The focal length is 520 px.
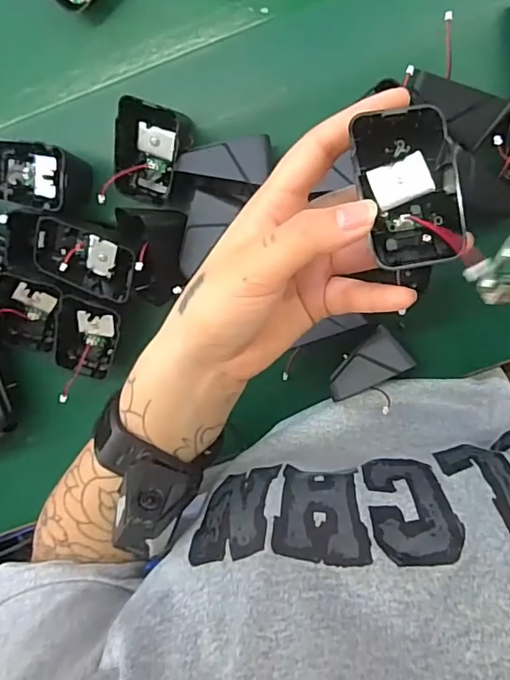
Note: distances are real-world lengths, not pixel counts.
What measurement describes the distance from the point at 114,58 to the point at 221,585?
0.36 meters

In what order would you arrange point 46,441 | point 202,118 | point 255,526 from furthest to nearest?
point 46,441 → point 202,118 → point 255,526

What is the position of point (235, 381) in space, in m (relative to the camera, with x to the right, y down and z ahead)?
(-0.008, 0.020, 0.275)

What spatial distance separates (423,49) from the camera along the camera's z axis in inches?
13.67

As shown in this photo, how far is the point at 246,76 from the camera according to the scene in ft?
1.22

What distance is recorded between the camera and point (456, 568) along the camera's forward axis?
22.1 centimetres

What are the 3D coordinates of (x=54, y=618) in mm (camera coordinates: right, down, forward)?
(-104, 147, 308)

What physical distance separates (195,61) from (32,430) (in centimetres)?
32.0

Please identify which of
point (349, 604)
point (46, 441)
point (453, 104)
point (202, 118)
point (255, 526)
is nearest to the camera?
point (349, 604)

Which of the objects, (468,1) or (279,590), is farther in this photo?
(468,1)

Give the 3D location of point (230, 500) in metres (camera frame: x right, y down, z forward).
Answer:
(-0.011, 0.084, 0.288)

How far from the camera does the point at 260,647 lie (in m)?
0.21

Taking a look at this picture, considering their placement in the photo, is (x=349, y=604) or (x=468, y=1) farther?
(x=468, y=1)

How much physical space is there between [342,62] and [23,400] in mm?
361

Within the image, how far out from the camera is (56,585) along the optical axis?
0.34m

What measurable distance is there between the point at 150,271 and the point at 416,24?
25.8 centimetres

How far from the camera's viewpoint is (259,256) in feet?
0.72

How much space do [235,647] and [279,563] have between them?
37mm

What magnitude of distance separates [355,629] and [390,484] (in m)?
0.08

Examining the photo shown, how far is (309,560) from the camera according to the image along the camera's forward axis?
9.37 inches

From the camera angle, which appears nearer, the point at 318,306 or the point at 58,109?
the point at 318,306

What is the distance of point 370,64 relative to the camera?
356 mm

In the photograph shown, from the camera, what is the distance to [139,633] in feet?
0.81
